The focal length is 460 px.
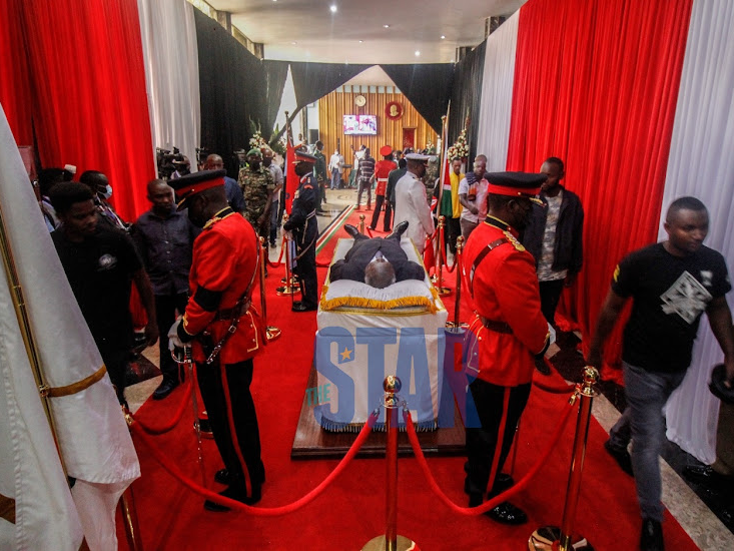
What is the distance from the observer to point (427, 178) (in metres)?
10.4

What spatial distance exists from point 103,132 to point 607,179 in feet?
15.9

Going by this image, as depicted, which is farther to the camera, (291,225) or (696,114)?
(291,225)

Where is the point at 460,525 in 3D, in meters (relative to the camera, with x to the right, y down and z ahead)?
(0.49, 1.30, 2.41)

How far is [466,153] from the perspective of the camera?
31.5ft

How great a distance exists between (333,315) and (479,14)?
910 cm

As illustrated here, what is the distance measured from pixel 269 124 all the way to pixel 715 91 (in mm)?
12552

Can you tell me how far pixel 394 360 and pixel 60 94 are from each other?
3.69 m

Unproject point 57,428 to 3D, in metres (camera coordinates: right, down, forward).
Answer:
(-0.67, 0.33, 0.99)

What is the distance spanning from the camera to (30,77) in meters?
3.71

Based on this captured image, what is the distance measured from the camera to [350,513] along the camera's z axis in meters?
2.49

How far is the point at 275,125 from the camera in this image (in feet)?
51.5

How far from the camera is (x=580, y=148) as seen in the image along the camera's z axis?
477 centimetres

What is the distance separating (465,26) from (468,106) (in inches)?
72.5

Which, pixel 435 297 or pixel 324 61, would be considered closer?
pixel 435 297

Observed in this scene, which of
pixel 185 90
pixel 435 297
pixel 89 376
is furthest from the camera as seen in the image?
pixel 185 90

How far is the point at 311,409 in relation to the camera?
331 centimetres

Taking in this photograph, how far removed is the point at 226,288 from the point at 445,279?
5.13 metres

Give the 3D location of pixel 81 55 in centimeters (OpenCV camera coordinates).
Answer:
(-264, -203, 426)

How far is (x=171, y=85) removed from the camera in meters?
6.61

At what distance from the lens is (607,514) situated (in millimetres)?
2465

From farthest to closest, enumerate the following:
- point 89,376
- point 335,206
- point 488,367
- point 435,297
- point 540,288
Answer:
point 335,206
point 540,288
point 435,297
point 488,367
point 89,376
